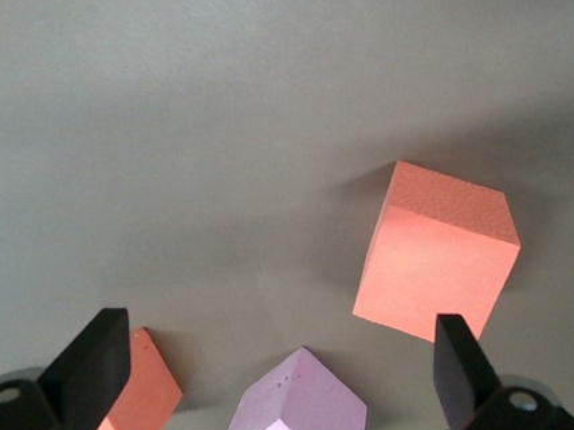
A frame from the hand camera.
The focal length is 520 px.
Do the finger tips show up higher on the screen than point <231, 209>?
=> No.
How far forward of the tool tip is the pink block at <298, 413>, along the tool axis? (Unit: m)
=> Roughly 0.117m.
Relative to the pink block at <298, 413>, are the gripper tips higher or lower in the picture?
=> In the picture, the gripper tips appear higher than the pink block at <298, 413>.
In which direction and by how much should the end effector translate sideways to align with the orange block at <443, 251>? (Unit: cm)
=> Close to 6.7cm to the right.
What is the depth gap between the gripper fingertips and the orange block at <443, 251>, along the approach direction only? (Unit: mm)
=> 68mm or so.
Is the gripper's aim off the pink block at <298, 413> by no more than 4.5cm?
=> no
